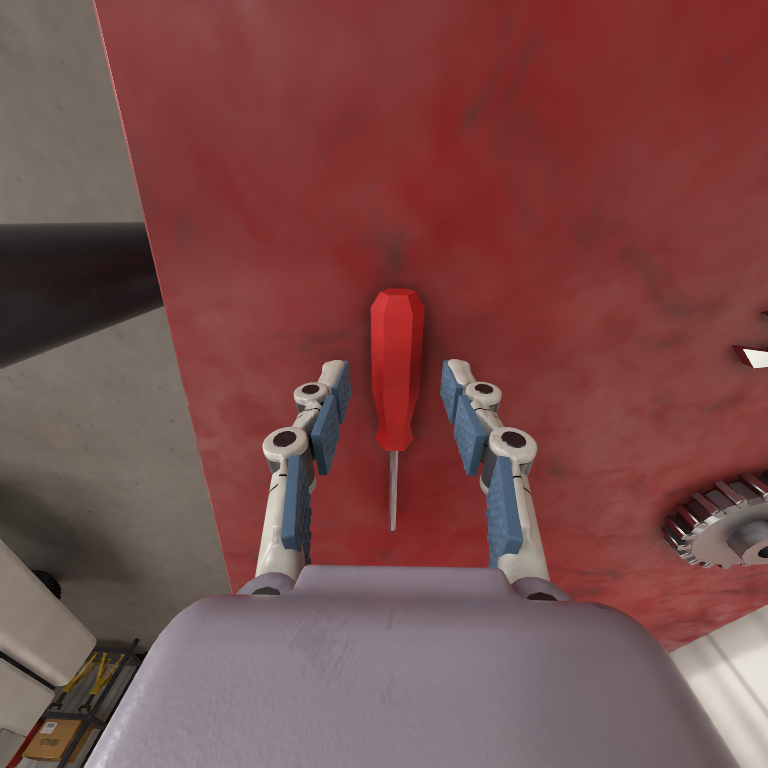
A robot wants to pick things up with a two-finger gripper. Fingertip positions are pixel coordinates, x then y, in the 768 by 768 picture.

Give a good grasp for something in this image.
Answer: [[354, 370], [436, 371]]

